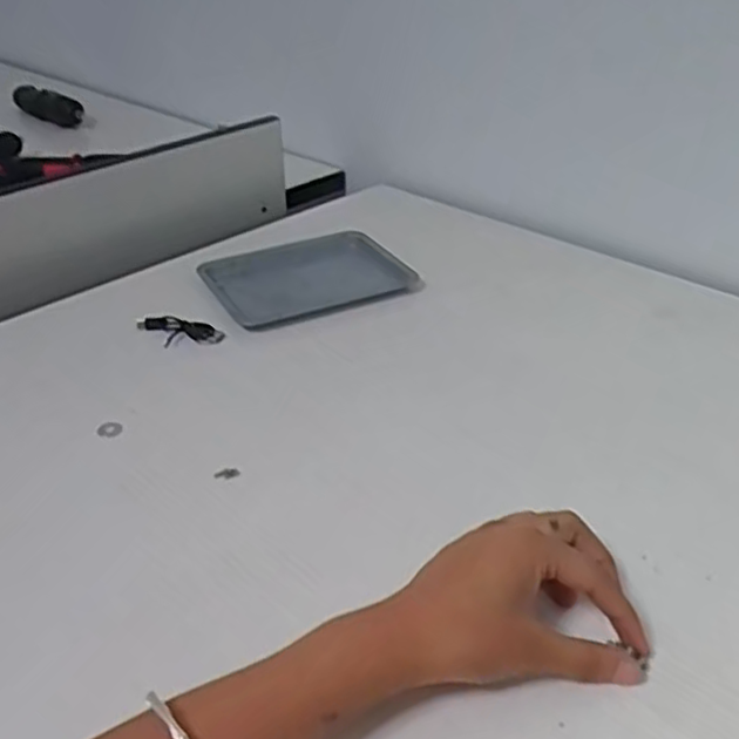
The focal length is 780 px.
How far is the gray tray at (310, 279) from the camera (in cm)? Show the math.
Edge pixels: (219, 301), (402, 260)
Real size ≈ 16.7 cm
Apparent size = √((402 − 219)² + (301 − 260)²) = 188 px
Depth = focal length × real size ÷ apparent size = 780 × 16.7 ÷ 188 = 69.3 cm
